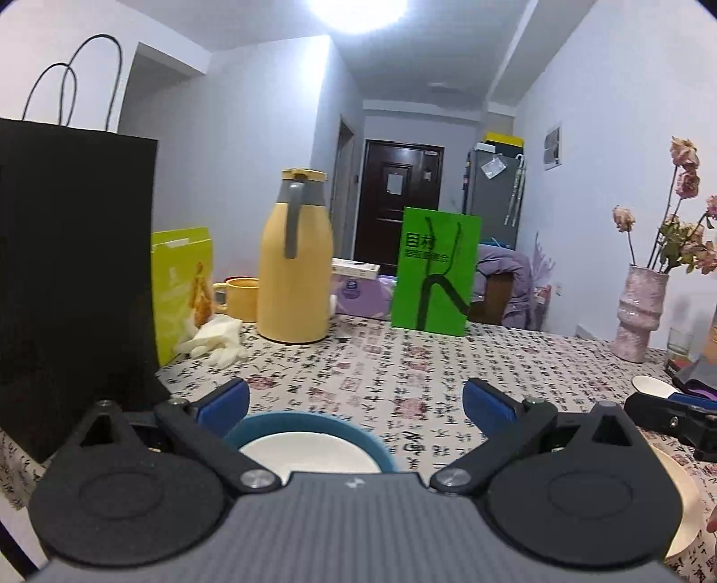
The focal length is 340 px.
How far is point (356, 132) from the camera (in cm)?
449.2
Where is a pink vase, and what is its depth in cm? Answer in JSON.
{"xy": [643, 294], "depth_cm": 62.6}
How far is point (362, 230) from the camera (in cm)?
525.8
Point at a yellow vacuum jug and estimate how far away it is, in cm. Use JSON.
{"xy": [297, 241], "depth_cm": 56.2}
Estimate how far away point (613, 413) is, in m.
0.07
